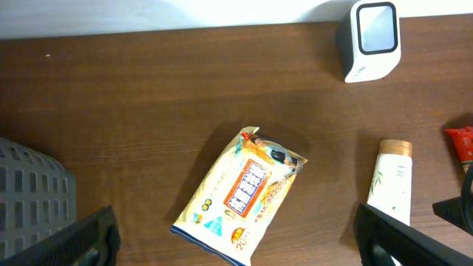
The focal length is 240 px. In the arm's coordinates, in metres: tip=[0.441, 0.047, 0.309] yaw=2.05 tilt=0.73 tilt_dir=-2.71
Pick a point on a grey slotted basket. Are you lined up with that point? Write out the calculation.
Grey slotted basket: at (37, 181)
Spot straight below the gripper: (228, 204)
Error right in the image: about -0.246 m
Error up in the image: about 0.026 m
Image right, in the arm's axes = (cos(yaw), sin(yaw)) = (cos(2.05), sin(2.05)) = (-0.461, 0.887)
Image up, in the arm's axes = (-sin(yaw), cos(yaw)) = (-0.887, -0.461)
Move = error right * image right + error up * image up = -0.246 * (-0.461, 0.887) + 0.026 * (-0.887, -0.461) = (0.090, -0.230) m
Target = tip + move = (0.441, 0.047) + (0.090, -0.230) = (0.531, -0.183) m
Length of the move = sqrt(0.090^2 + (-0.230)^2) = 0.247 m
Lined up (within 0.02 m)? 0.247 >= 0.02, so no
